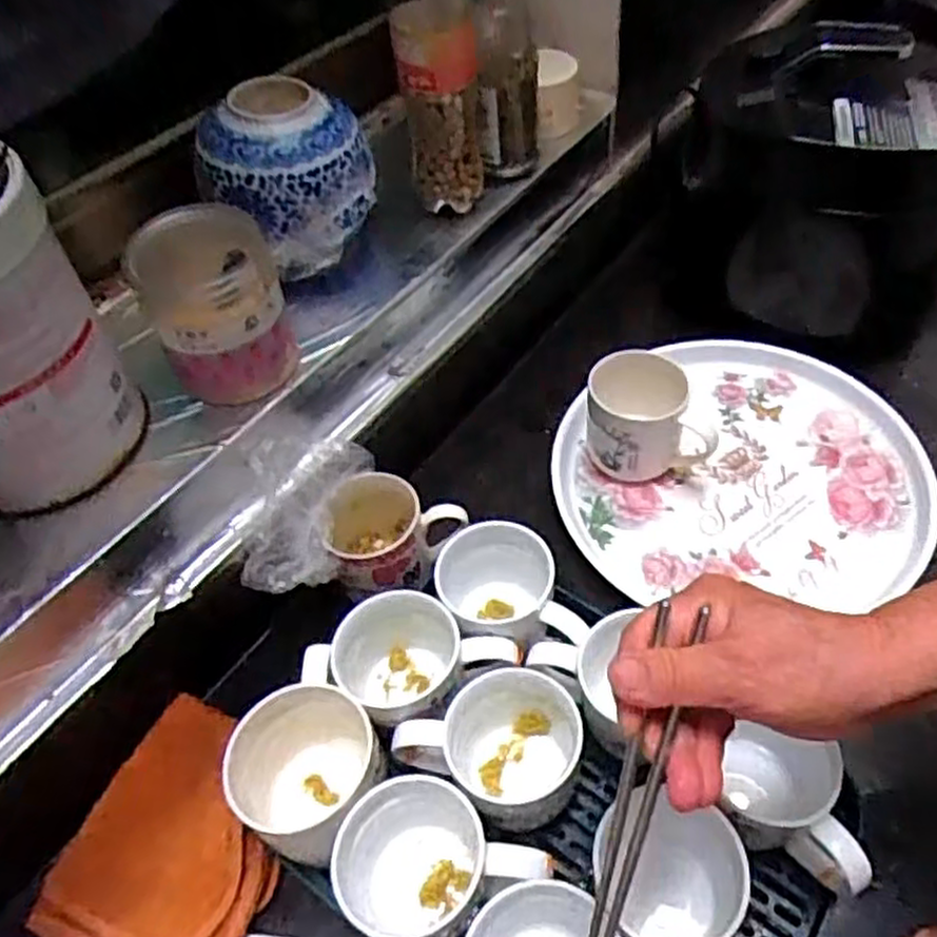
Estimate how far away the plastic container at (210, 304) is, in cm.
51.9
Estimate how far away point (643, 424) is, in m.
0.630
